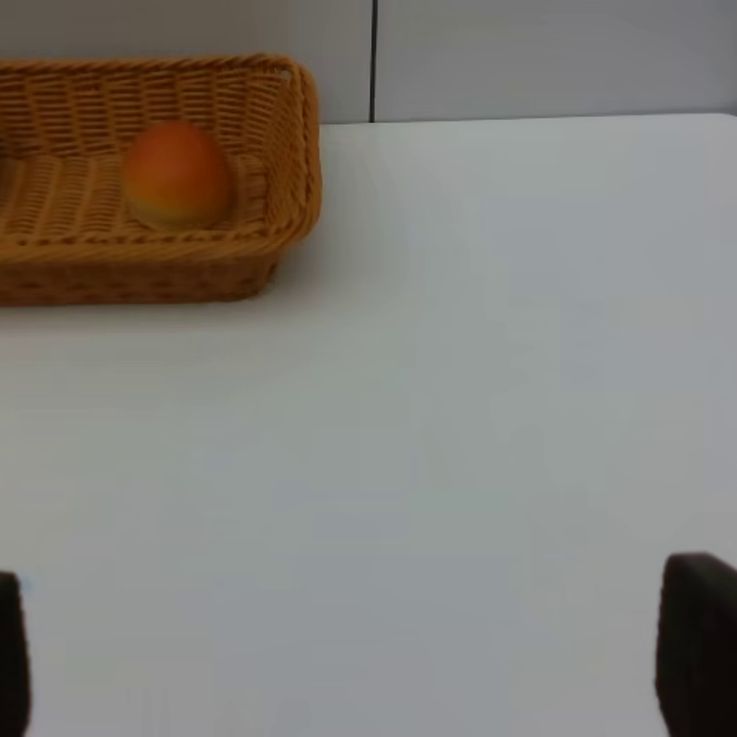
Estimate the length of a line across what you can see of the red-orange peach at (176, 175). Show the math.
Physical size ≈ 6.5 cm
Edges: (122, 175), (231, 175)
Size in pixels = 231 - 122 = 109 px
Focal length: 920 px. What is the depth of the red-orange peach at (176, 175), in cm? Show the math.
Distance = focal length · physical size / size in pixels = 920 · 6.5 / 109 = 54.9 cm
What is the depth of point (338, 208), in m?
0.605
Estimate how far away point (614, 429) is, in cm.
46.7
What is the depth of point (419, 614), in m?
0.399
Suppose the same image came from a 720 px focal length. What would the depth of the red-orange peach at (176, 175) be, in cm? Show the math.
Distance = focal length · physical size / size in pixels = 720 · 6.5 / 109 = 42.9 cm
